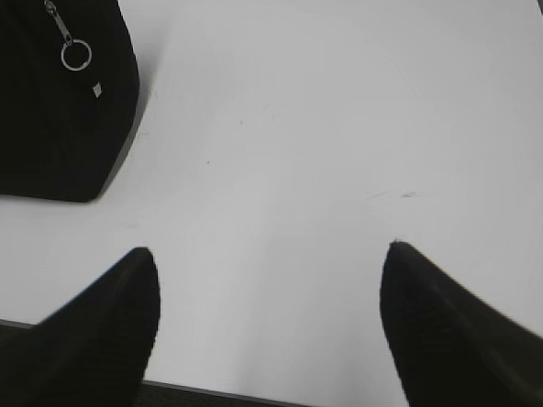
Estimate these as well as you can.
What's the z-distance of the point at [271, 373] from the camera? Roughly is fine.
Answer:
31cm
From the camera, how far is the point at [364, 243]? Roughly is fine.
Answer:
36cm
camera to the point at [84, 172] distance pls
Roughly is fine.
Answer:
36cm
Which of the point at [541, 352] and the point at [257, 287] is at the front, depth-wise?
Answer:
the point at [541, 352]
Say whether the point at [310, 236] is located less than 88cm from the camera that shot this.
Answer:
yes
